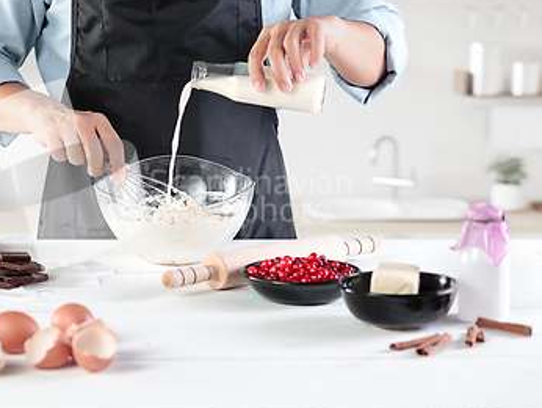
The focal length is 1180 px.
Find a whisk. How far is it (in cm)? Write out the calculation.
Pixel: (151, 190)
Endpoints: (107, 168), (195, 204)
Apparent span = sqrt((195 - 107)^2 + (204 - 168)^2) = 95 px
Real span: about 17.0 cm
Depth = focal length * real span / apparent span = 1180 * 17.0 / 95 = 211.2 cm
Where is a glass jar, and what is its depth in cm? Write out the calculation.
Pixel: (483, 264)
Endpoints: (481, 316), (484, 204)
Apparent span = sqrt((484 - 481)^2 + (316 - 204)^2) = 112 px
Real span: about 15.4 cm
Depth = focal length * real span / apparent span = 1180 * 15.4 / 112 = 162.2 cm
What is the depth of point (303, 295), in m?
1.700
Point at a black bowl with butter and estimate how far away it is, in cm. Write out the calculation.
Pixel: (398, 305)
Endpoints: (343, 300), (453, 300)
Apparent span = 453 - 343 = 110 px
Real span: about 14.7 cm
Depth = focal length * real span / apparent span = 1180 * 14.7 / 110 = 157.7 cm
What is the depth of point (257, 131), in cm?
232.3
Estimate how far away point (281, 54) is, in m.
1.840
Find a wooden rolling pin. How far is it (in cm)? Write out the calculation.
Pixel: (243, 256)
Endpoints: (162, 280), (378, 240)
Apparent span = sqrt((378 - 162)^2 + (280 - 240)^2) = 220 px
Real span: about 33.8 cm
Depth = focal length * real span / apparent span = 1180 * 33.8 / 220 = 181.3 cm
